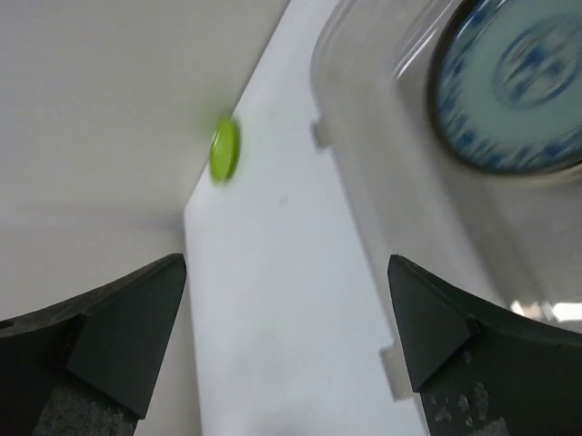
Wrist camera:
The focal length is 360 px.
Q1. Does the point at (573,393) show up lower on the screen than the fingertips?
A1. Yes.

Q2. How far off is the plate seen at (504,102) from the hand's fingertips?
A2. ~8 in.

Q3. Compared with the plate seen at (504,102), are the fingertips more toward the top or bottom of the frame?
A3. Bottom.

